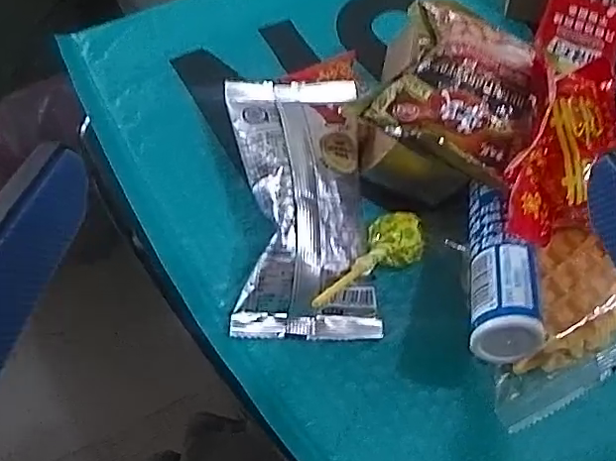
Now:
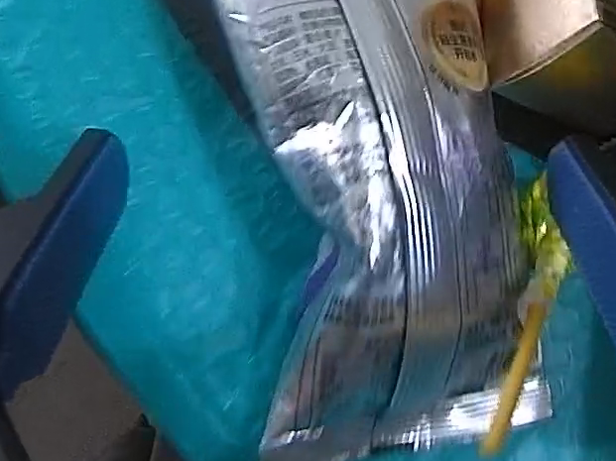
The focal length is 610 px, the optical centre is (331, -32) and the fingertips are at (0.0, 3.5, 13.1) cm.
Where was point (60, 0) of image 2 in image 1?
[162, 125]
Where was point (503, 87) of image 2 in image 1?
[365, 173]
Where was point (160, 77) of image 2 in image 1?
[207, 159]
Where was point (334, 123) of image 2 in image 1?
[274, 175]
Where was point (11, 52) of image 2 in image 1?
[136, 147]
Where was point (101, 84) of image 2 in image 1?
[178, 162]
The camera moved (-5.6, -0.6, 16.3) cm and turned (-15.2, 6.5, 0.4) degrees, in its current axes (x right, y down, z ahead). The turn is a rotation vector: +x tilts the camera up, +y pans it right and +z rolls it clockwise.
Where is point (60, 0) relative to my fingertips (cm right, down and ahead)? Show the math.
In image 1: (162, 125)
Lens distortion: too large to triangulate
Depth: about 14.8 cm
Right of the camera: about -7.1 cm
Down from the camera: about 0.8 cm
Offset = (right, down, depth) - fingertips = (-7.1, 0.8, 14.8) - (0.0, 3.5, 13.1) = (-7.1, -2.7, 1.7) cm
Between the fingers? no
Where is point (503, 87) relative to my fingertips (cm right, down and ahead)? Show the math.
In image 1: (365, 173)
Lens distortion: small
Corrected for the turn = (365, 173) rotated by (15.2, -6.5, -0.4) degrees = (296, 4)
Parallax in x = 296 - 503 = -207 px
Pixels from centre = 296 - 331 = -35 px
Depth = (focal length * move right - pixels from centre * move ahead) / parallax = (610 * (-5.6) - (-35) * 16.3) / (-207) = (-3416 - (-570.5)) / (-207) = -2845.5 / (-207) = 13.7 cm
Right of the camera: about 4.1 cm
Down from the camera: about 2.8 cm
Offset = (right, down, depth) - fingertips = (4.1, 2.8, 13.7) - (0.0, 3.5, 13.1) = (4.1, -0.7, 0.6) cm
Between the fingers? maybe
